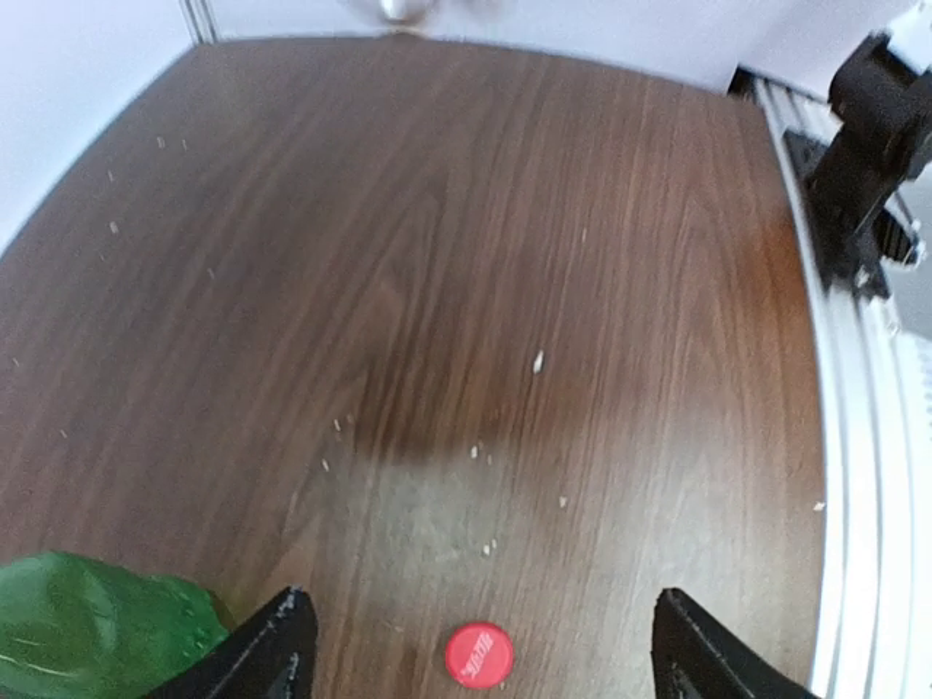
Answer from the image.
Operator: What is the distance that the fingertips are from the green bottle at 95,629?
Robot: Around 0.126m, I'd say.
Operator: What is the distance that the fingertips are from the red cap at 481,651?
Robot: Around 0.116m, I'd say.
